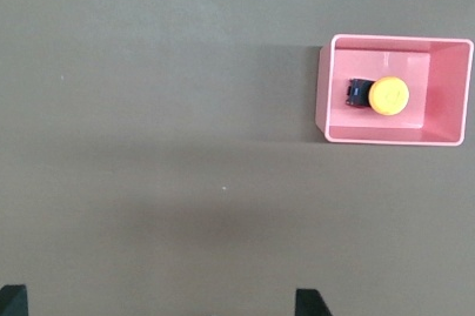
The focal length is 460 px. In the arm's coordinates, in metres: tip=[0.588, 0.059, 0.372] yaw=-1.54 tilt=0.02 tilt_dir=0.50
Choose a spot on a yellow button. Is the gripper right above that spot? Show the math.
Yellow button: at (389, 92)
Where the gripper would land: (187, 154)
Error right in the picture ≈ 0.203 m
Error up in the picture ≈ 0.073 m
Picture right, in the arm's axes = (cos(yaw), sin(yaw)) = (cos(-1.54), sin(-1.54)) = (0.031, -1.000)
Picture up, in the arm's axes = (-sin(yaw), cos(yaw)) = (1.000, 0.031)
Move = error right · picture right + error up · picture up = 0.203 · (0.031, -1.000) + 0.073 · (1.000, 0.031) = (0.079, -0.201) m
New position = tip + move = (0.588, 0.059) + (0.079, -0.201) = (0.667, -0.142) m
Distance to move = √(0.079² + (-0.201)²) = 0.216 m
Lined up (within 0.02 m)? 0.216 ≥ 0.02, so no
